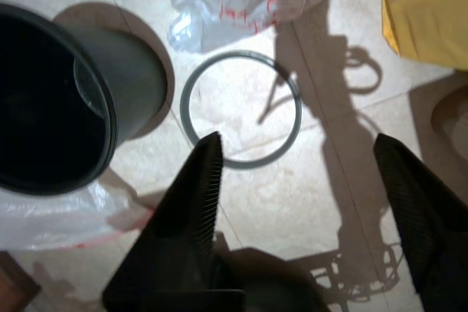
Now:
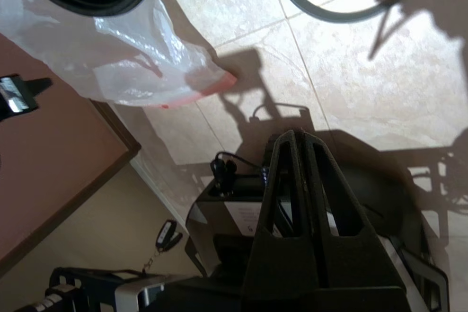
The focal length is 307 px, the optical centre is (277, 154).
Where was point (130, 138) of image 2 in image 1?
[29, 283]
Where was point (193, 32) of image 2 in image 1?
[115, 176]
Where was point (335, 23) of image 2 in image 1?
[239, 169]
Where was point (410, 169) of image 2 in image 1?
[312, 272]
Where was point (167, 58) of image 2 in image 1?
[91, 205]
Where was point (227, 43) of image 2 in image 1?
[147, 185]
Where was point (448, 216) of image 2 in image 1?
[348, 305]
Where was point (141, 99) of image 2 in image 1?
[54, 242]
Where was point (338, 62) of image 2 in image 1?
[243, 195]
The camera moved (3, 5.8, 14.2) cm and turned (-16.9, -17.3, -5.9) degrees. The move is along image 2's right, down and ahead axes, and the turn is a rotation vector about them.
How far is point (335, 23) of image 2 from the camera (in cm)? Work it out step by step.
In image 1: (239, 169)
Lens distortion: small
Without the rotation = (239, 169) rotated by (16.9, 17.3, 5.9) degrees = (337, 77)
Shift in y = 77 - 23 = 54 px
Pixels from centre = 77 - 154 = -77 px
Depth = (focal length · move down - pixels from centre · move ahead) / shift = (307 · 5.8 - (-77) · 14.2) / 54 = (1780.6 - (-1093.4)) / 54 = 2874 / 54 = 53.2 cm
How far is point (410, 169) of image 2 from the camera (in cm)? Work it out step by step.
In image 1: (312, 272)
Lens distortion: small
Without the rotation = (312, 272) rotated by (16.9, 17.3, 5.9) degrees = (398, 188)
Shift in y = 188 - 169 = 19 px
Pixels from centre = 188 - 154 = 34 px
Depth = (focal length · move down - pixels from centre · move ahead) / shift = (307 · 5.8 - 34 · 14.2) / 19 = (1780.6 - 482.8) / 19 = 1297.8 / 19 = 68.3 cm
